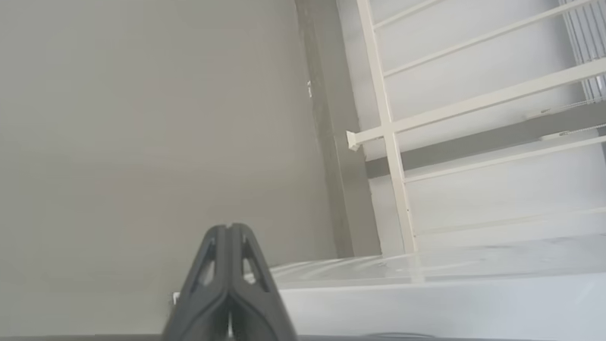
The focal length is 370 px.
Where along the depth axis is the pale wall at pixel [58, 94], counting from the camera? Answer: 22 inches
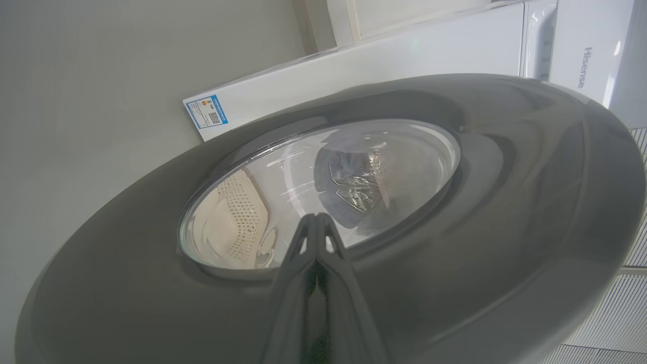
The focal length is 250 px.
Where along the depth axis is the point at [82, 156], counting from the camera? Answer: 16 inches
